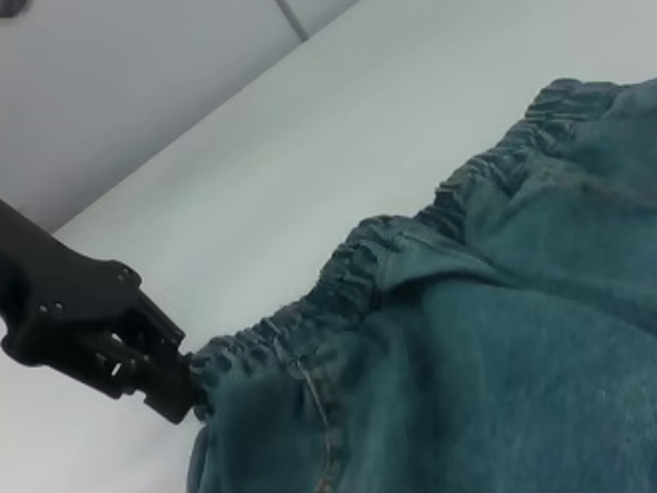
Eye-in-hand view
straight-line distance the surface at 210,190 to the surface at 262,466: 36.2 centimetres
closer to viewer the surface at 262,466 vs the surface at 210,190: the surface at 262,466
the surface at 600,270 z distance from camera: 50.9 centimetres
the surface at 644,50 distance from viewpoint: 66.0 centimetres
